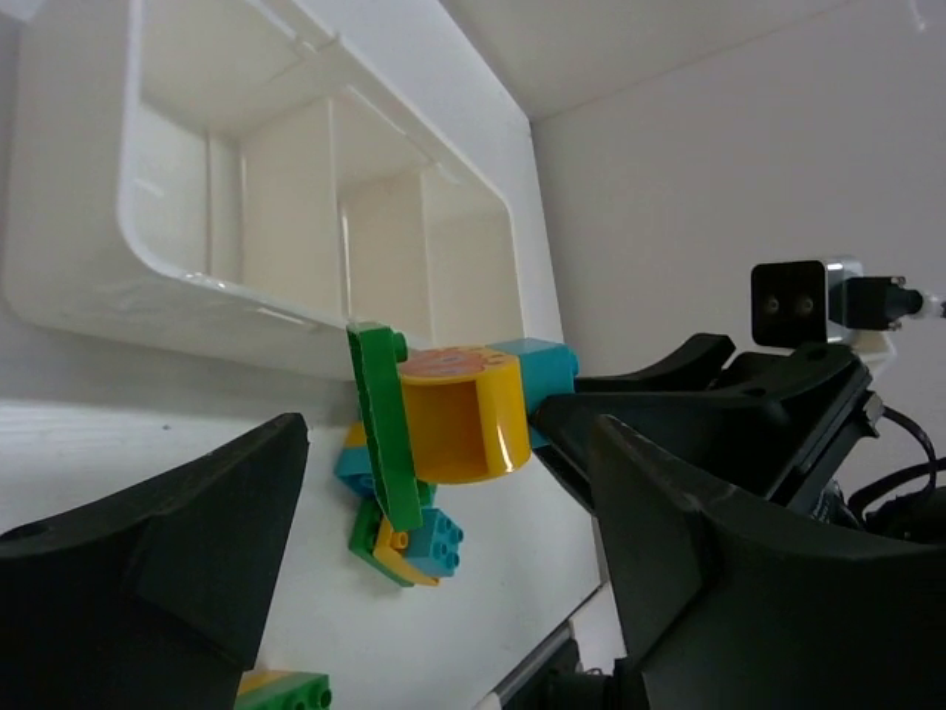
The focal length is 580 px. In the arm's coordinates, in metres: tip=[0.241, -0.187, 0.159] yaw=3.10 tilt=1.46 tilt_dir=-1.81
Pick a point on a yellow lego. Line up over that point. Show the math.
Yellow lego: pixel (464, 403)
Where the gripper would land: (92, 496)
Error right in the image ≈ 0.011 m
Error up in the image ≈ 0.011 m
Image right, in the arm's axes = (cos(yaw), sin(yaw)) = (cos(3.10), sin(3.10)) = (-0.999, 0.042)
Image up, in the arm's axes = (-sin(yaw), cos(yaw)) = (-0.042, -0.999)
Move = error right × image right + error up × image up = 0.011 × (-0.999, 0.042) + 0.011 × (-0.042, -0.999) = (-0.011, -0.011) m
Target = tip + move = (0.241, -0.187) + (-0.011, -0.011) = (0.230, -0.198) m
Distance to move = √((-0.011)² + (-0.011)²) = 0.016 m
Lined up before the move (within 0.02 m)? 0.016 < 0.02, so yes
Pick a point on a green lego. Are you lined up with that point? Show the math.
Green lego: pixel (376, 346)
Where the gripper would land: (92, 496)
Error right in the image ≈ -0.005 m (measured parallel to the ground, though from here the point appears right of the landing spot)
Error up in the image ≈ 0.027 m
Image right, in the arm's axes = (cos(yaw), sin(yaw)) = (cos(3.10), sin(3.10)) = (-0.999, 0.042)
Image up, in the arm's axes = (-sin(yaw), cos(yaw)) = (-0.042, -0.999)
Move = error right × image right + error up × image up = -0.005 × (-0.999, 0.042) + 0.027 × (-0.042, -0.999) = (0.004, -0.027) m
Target = tip + move = (0.241, -0.187) + (0.004, -0.027) = (0.245, -0.214) m
Distance to move = √(0.004² + (-0.027)²) = 0.027 m
Lined up (within 0.02 m)? 0.027 ≥ 0.02, so no
